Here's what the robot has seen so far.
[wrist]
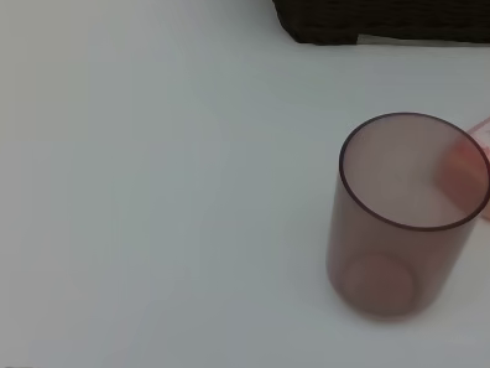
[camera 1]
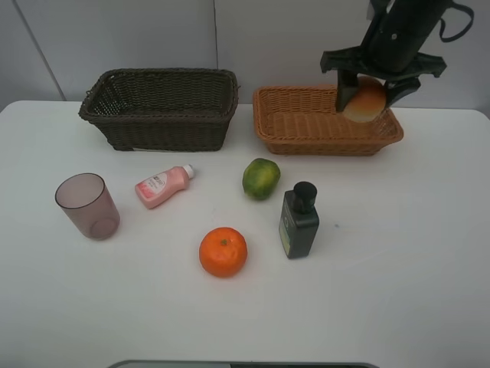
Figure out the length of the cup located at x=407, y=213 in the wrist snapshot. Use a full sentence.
A ruler laid along the cup located at x=407, y=213 in the wrist snapshot would read about 107 mm.

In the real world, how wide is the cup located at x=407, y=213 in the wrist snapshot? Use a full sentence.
The width of the cup located at x=407, y=213 in the wrist snapshot is 64 mm.

